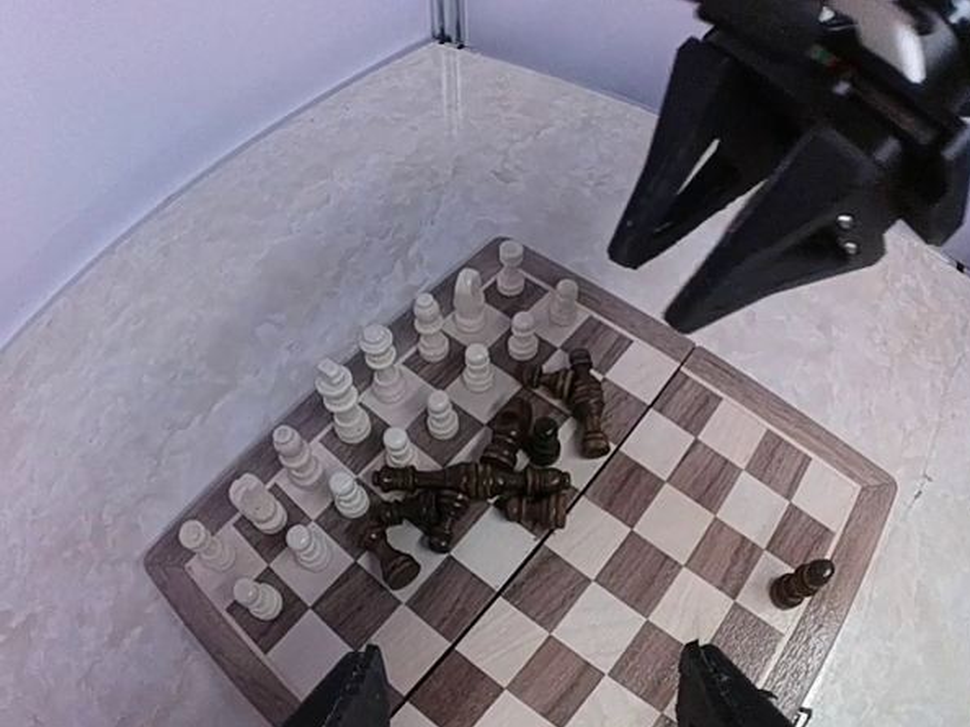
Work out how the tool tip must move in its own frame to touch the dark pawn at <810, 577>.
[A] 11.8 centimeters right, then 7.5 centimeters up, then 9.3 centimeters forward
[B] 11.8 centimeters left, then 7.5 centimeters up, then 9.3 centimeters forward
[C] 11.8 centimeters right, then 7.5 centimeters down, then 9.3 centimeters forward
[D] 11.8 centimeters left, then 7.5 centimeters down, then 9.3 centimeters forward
C
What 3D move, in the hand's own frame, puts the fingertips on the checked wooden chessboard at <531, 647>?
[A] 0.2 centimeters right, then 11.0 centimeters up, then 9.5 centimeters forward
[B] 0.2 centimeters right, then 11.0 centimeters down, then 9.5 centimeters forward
B
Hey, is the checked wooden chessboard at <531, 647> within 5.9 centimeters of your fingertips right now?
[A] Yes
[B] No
B
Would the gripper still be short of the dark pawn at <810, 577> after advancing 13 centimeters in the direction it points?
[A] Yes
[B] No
B
